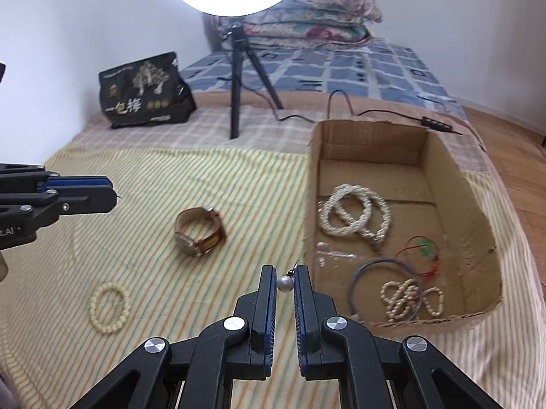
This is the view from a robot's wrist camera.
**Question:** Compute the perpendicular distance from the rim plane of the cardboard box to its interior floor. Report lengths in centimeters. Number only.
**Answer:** 5.5

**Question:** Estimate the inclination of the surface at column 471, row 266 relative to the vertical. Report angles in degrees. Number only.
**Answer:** 12

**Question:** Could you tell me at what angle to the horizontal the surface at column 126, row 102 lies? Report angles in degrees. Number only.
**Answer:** 68

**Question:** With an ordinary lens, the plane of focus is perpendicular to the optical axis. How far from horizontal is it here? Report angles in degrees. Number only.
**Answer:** 44

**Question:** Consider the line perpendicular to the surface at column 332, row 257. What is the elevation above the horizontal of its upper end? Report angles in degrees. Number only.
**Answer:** 89

